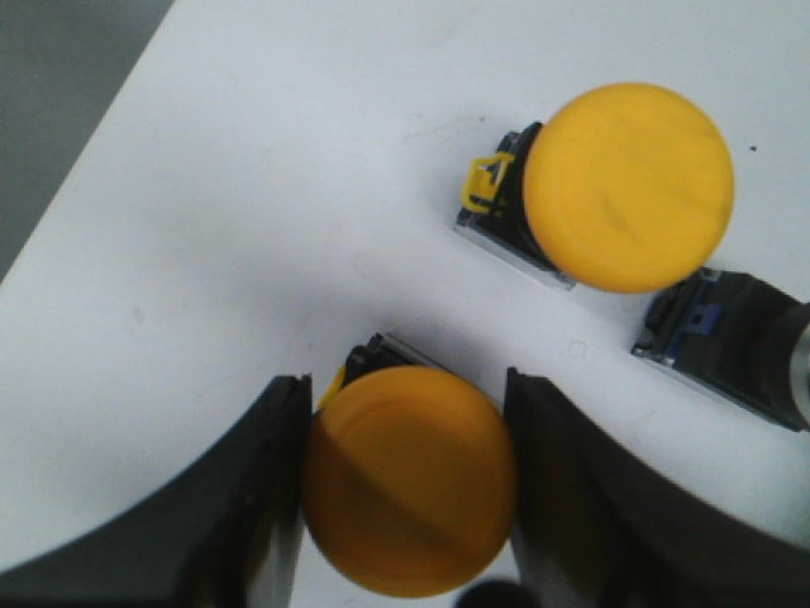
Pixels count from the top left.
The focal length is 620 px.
From this photo, how wide is the yellow button @ (628, 177)? Answer: 3.8 cm
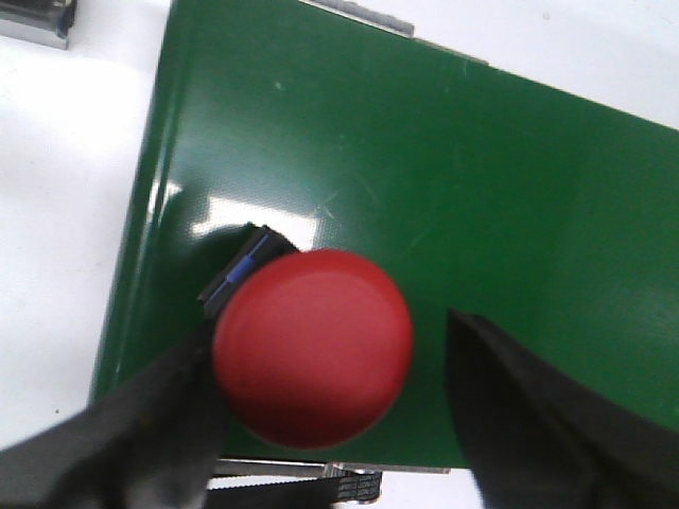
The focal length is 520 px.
From this photo, how wide is the red button @ (314, 334)? Answer: 3.8 cm
